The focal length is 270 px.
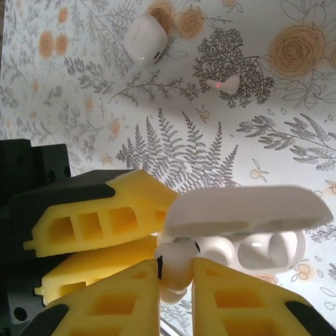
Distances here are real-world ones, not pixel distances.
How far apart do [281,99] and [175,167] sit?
0.406 feet

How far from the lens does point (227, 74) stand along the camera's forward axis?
247mm

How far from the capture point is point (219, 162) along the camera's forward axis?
0.260 meters

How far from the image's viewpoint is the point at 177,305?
30.8 cm

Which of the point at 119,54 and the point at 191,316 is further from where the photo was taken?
the point at 119,54

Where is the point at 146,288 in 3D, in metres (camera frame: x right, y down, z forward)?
(-0.006, 0.031, 0.070)

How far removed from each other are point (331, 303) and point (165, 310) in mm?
180

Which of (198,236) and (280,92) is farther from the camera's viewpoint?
(280,92)

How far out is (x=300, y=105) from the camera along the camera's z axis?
8.40 inches

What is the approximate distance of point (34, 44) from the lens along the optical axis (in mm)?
431

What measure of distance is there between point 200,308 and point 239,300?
0.64 inches

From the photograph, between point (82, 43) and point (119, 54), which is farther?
point (82, 43)

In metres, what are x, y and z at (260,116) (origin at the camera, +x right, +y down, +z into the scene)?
(0.080, -0.044, 0.233)

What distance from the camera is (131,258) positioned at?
4.52 inches

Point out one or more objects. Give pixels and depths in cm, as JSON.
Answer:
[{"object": "white earbud", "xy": [177, 267], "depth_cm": 8.8}, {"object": "case", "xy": [270, 250], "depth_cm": 11.0}]

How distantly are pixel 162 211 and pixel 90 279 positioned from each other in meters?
0.039

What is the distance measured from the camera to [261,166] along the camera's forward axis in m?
0.236

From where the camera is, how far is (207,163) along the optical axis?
0.268 meters
